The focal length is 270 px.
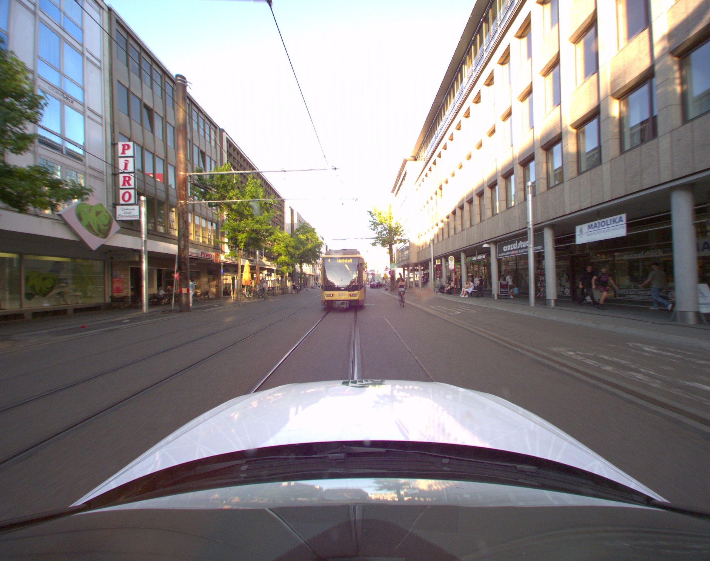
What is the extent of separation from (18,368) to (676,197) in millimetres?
16266

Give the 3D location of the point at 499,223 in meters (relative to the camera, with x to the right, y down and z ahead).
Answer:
(8.50, -3.37, 16.22)

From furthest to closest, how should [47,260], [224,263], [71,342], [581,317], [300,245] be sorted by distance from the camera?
[300,245], [224,263], [47,260], [581,317], [71,342]

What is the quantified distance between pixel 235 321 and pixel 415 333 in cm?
762

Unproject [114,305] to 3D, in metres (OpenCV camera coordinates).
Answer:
(-14.09, 1.47, 15.23)

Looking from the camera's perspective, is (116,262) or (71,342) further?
(116,262)

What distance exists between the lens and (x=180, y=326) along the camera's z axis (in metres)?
10.1

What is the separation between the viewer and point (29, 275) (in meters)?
11.5

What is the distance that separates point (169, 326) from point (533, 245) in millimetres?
15939

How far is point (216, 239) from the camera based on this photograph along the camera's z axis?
26798 mm

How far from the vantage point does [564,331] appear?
7359 mm

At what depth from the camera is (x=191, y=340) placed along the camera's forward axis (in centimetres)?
768

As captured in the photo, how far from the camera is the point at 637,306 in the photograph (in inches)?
441

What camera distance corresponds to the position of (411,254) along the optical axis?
126 ft

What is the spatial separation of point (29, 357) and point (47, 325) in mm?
6218

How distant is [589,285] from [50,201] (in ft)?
66.6

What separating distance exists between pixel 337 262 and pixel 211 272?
18614 mm

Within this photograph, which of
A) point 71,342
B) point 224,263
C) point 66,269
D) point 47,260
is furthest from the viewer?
point 224,263

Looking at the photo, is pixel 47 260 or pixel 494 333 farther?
pixel 47 260

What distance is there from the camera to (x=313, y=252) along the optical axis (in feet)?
156

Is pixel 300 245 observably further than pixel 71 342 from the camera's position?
Yes

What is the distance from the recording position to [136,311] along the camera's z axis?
47.5 feet

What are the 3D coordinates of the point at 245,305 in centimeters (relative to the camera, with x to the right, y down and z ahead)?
(-811, 187, 1878)
